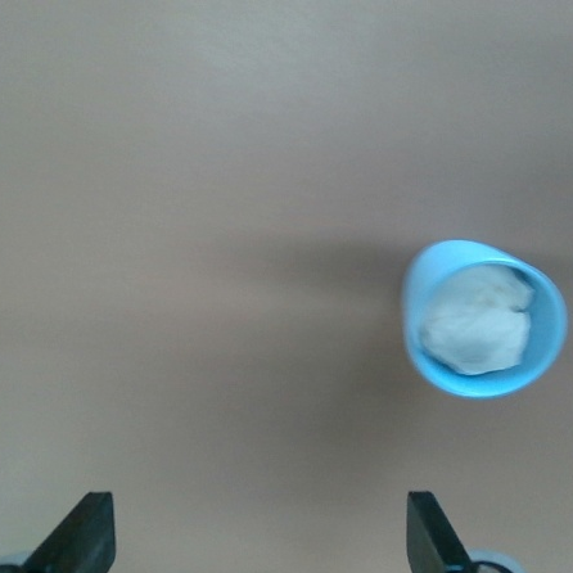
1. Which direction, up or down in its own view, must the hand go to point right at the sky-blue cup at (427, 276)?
Head up to aim at the sky-blue cup.
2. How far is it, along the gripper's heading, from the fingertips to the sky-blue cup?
Close to 13.0 centimetres.
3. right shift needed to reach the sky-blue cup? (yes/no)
yes
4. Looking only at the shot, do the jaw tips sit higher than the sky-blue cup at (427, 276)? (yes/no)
No.
